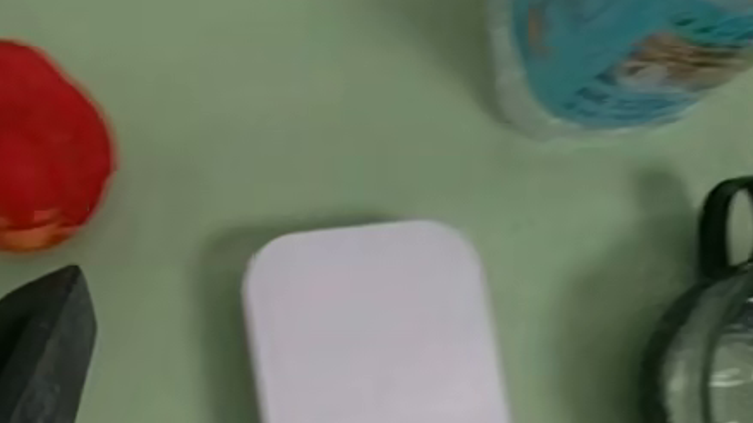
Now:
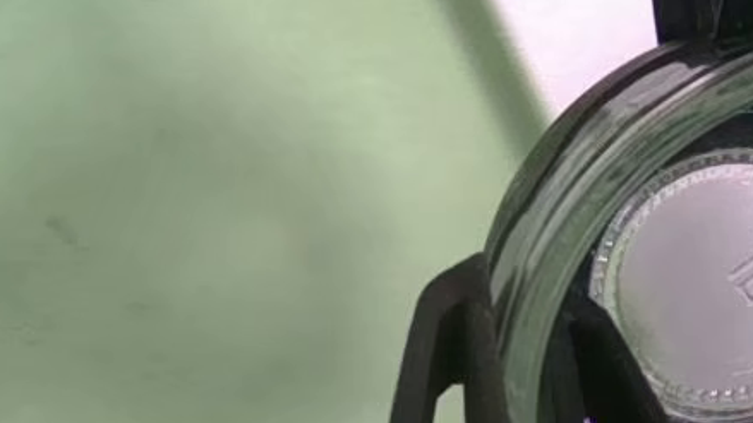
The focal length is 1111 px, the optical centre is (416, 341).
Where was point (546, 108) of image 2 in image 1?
out of view
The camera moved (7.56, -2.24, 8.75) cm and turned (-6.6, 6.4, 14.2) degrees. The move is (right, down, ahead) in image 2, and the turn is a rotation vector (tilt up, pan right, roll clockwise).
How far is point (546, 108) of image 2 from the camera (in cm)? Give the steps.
Same point in image 1: out of view, so can't triangulate
Estimated depth ≈ 26.3 cm
